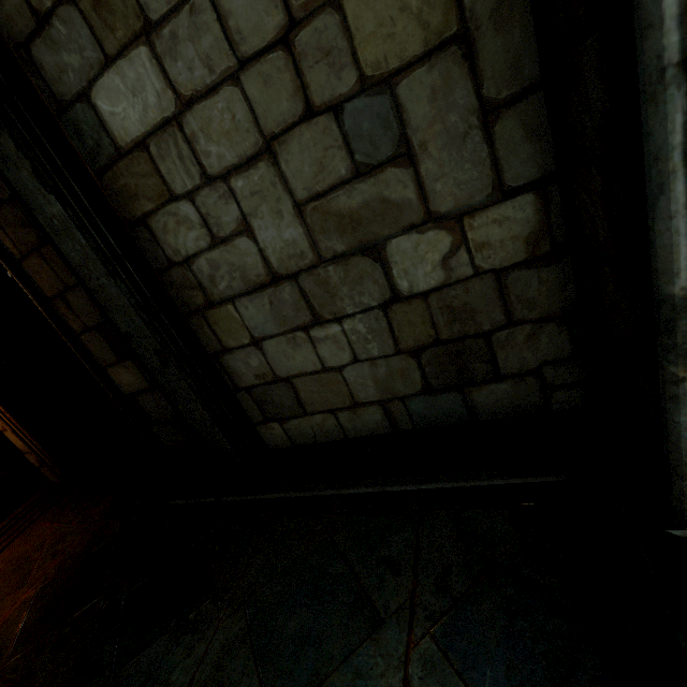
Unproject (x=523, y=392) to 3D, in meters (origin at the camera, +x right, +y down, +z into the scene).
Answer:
(1.19, 0.32, 2.27)

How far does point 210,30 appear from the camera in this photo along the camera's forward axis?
174cm

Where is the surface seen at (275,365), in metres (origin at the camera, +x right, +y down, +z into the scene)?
(-0.54, 0.17, 2.72)

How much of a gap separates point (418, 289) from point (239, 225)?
1215 millimetres

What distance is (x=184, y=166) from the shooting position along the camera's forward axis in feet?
6.97

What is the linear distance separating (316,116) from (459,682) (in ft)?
9.00

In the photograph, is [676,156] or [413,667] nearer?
[676,156]

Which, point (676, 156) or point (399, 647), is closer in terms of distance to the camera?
point (676, 156)

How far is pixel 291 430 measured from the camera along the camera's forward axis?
3037 millimetres

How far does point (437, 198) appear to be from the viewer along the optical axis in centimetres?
183

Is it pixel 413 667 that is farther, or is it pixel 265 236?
pixel 265 236

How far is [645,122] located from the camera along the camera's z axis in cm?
64

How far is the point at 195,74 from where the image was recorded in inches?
73.0

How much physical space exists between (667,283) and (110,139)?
2.84 metres

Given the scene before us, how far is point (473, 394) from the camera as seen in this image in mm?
2373

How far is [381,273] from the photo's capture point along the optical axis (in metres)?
2.12

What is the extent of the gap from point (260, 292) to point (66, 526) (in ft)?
12.9

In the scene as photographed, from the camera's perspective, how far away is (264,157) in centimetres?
197

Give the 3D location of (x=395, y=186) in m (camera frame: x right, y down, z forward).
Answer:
(0.28, -0.86, 1.87)

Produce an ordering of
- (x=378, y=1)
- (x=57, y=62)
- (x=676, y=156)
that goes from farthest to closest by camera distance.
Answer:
(x=57, y=62) → (x=378, y=1) → (x=676, y=156)

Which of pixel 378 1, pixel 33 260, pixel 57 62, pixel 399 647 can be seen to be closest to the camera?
pixel 378 1

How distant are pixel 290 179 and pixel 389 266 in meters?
0.76

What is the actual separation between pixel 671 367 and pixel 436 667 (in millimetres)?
1633
